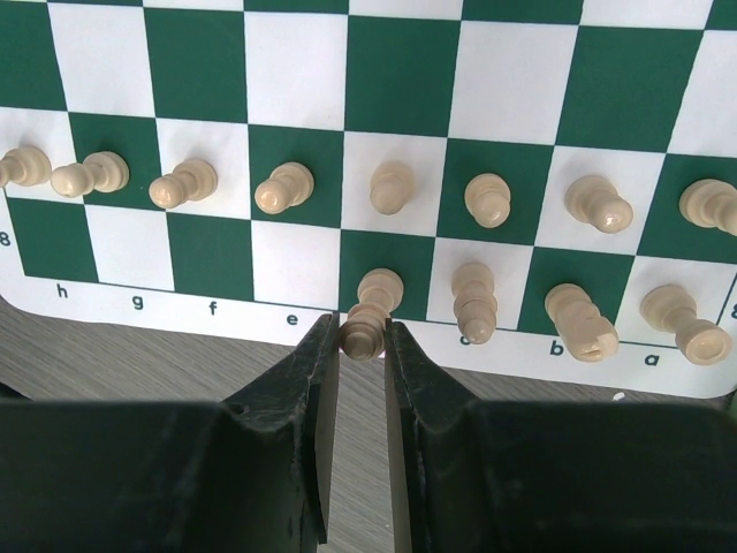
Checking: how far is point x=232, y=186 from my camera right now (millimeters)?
177 mm.
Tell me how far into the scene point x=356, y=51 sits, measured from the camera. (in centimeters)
15.2 cm.
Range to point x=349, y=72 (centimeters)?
15.5 cm.
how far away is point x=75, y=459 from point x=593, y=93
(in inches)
6.5 in.
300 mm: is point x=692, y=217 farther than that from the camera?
No.
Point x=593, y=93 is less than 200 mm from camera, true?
Yes.
